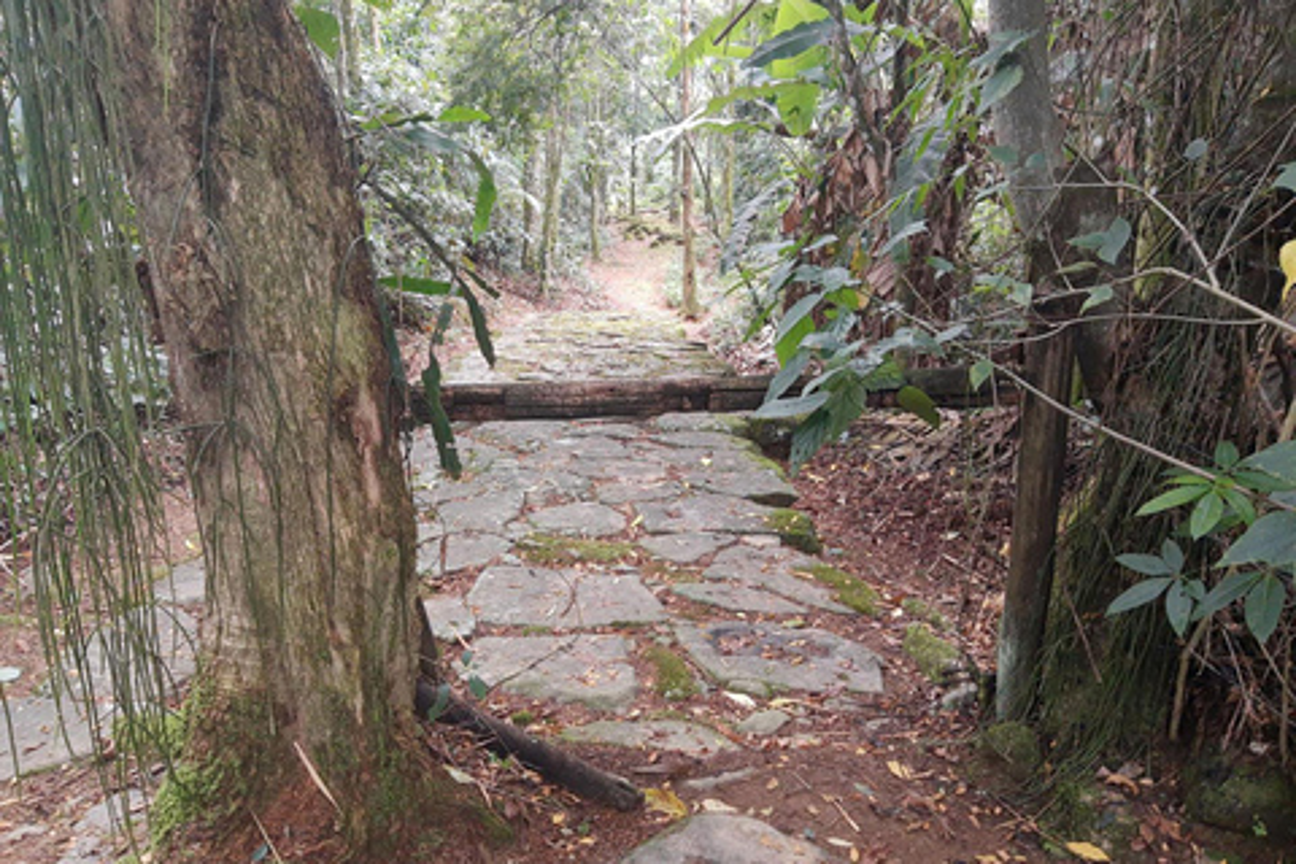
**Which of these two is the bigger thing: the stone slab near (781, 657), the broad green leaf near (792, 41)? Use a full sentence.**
Of the stone slab near (781, 657) and the broad green leaf near (792, 41), the one you would call bigger is the stone slab.

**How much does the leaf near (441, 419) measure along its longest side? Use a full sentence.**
Measured along its longest side, the leaf near (441, 419) is about 0.30 m.

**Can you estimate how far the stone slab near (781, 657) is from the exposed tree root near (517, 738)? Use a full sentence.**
The vector from the exposed tree root near (517, 738) to the stone slab near (781, 657) has a length of 1.22 m.

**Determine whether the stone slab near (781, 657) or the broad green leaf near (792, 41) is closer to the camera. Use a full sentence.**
Between the broad green leaf near (792, 41) and the stone slab near (781, 657), the nearer to the camera turns out to be the broad green leaf.

